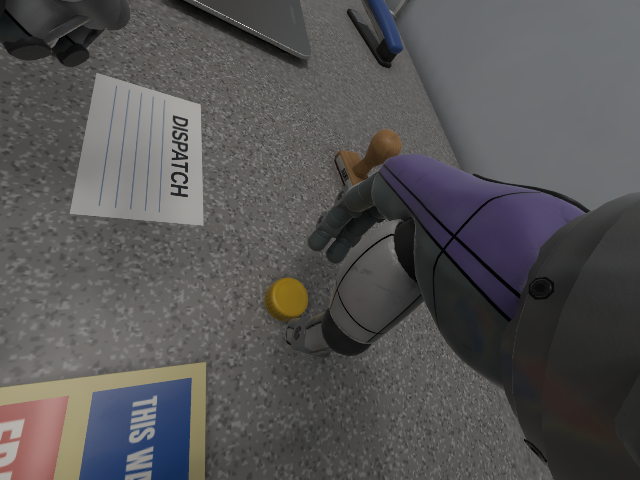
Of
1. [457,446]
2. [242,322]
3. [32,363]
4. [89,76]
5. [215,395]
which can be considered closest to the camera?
[32,363]

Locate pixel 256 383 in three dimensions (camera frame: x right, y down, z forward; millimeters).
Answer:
(-41, 93, 184)

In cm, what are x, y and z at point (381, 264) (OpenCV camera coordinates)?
(1.9, 0.8, 8.9)

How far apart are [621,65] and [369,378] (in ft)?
1.614

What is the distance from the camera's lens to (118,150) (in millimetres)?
202

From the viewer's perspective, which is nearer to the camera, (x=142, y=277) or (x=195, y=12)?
(x=142, y=277)

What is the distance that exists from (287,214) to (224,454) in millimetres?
177

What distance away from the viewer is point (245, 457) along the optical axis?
0.537 ft

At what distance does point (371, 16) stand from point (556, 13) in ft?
0.956

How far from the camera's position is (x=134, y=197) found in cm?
19.4

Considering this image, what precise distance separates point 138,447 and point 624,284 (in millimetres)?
191

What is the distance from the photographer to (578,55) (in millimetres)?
394

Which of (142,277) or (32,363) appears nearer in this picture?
(32,363)

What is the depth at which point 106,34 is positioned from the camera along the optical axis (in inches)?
9.48

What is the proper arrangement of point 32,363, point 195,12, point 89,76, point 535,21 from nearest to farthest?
point 32,363 < point 89,76 < point 195,12 < point 535,21

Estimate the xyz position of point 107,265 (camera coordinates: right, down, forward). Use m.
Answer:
(-0.127, 0.015, 0.169)

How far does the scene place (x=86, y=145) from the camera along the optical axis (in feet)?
0.631

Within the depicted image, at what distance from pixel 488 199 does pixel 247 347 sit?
0.173m

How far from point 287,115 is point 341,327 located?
28.2cm

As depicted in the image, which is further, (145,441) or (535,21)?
(535,21)

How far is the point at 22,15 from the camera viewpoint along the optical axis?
0.216 feet

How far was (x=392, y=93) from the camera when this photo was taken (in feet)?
1.668

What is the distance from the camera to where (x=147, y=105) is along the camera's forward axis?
0.758 feet
